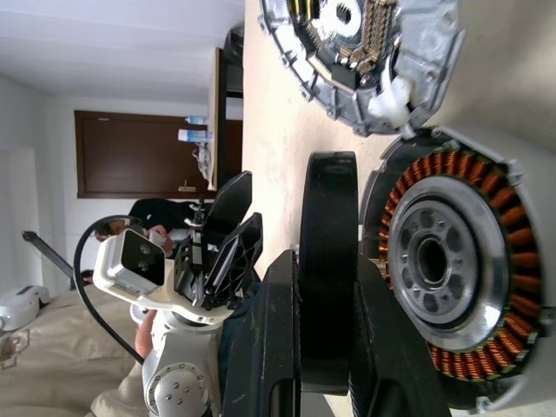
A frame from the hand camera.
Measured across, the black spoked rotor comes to 0.5 inches.
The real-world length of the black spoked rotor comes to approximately 2.3 inches.
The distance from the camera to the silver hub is 4.8 inches.
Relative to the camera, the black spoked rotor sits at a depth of 3.0 inches.
